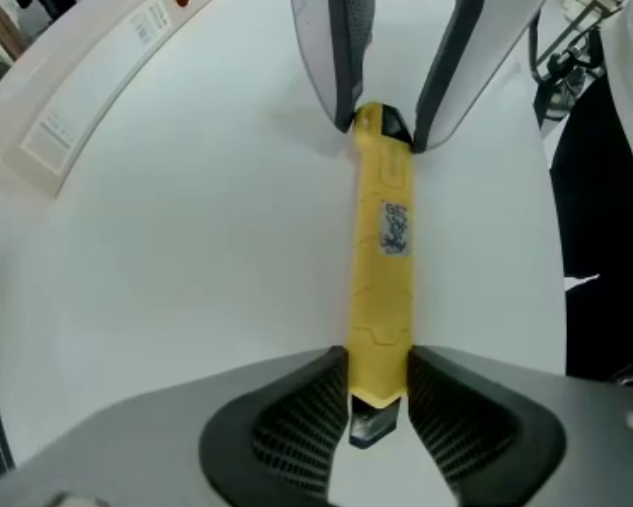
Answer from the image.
> Depth of the point at x=308, y=179 from the viewer?
0.139 m.
> How far from the camera would you say the point at x=308, y=50 is?
0.092 m.
> Let me know the depth of the point at x=385, y=278.
0.102 m.
> Is the yellow utility knife at x=382, y=245 nearer than 0.06 m to the camera or not?
Nope.
